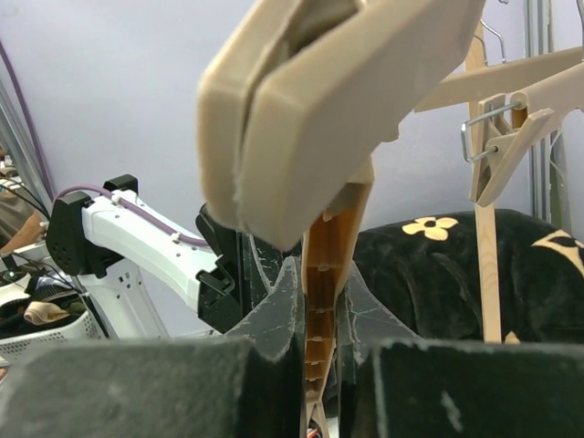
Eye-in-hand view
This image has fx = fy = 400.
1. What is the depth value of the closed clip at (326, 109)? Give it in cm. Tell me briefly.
The estimated depth of the closed clip at (326, 109) from the camera is 6.8 cm.
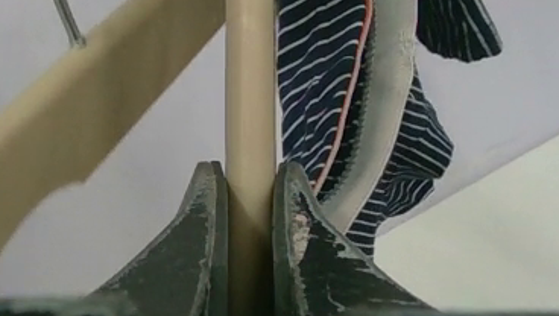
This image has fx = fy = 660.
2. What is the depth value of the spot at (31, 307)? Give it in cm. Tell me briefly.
The estimated depth of the spot at (31, 307) from the camera is 3.6 cm.
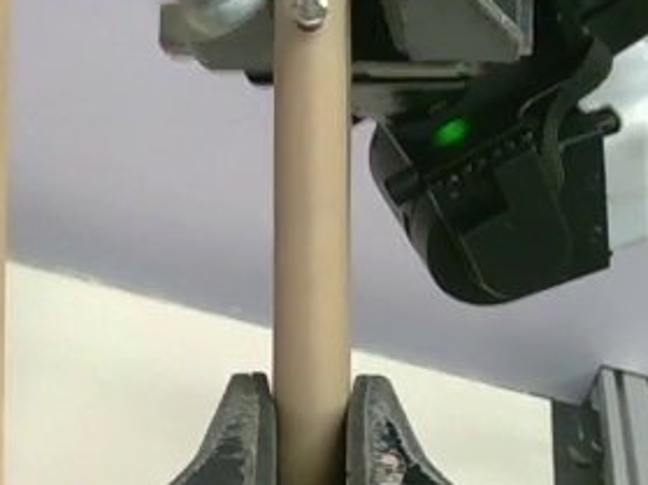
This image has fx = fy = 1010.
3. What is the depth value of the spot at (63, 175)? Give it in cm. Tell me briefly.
The estimated depth of the spot at (63, 175) from the camera is 86.8 cm.
